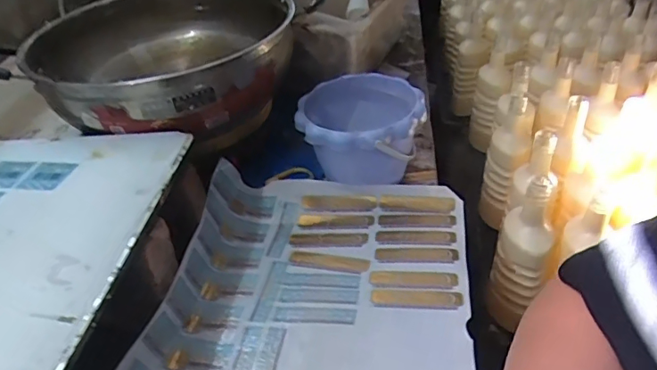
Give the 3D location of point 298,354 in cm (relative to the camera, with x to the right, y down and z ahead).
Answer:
(-2.8, 15.9, 48.5)

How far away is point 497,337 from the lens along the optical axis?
2.539 ft

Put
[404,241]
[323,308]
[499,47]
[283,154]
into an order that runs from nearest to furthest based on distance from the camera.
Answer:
[323,308], [404,241], [283,154], [499,47]

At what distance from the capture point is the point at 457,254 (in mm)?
561

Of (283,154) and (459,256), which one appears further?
(283,154)

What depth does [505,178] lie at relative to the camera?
0.866 m

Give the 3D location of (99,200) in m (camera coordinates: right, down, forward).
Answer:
(-0.215, 0.014, 0.501)

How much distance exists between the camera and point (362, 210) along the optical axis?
2.071 ft

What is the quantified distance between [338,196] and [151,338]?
0.265 meters

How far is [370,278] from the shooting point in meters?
0.545

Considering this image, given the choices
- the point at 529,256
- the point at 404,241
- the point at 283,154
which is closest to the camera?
the point at 404,241

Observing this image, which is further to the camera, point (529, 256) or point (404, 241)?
point (529, 256)

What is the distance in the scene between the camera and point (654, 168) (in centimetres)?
67.5

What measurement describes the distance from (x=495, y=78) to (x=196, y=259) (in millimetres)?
768

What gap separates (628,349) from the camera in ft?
0.936

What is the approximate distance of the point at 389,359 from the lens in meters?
0.471

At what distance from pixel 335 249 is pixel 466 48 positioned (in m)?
0.817

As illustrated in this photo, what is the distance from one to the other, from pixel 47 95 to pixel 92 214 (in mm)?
195

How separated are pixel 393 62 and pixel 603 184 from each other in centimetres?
45.2

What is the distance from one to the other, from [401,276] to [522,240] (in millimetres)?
213

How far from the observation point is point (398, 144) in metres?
0.582

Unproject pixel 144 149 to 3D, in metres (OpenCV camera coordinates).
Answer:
(-0.191, -0.038, 0.551)

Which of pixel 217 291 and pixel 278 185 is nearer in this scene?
pixel 217 291
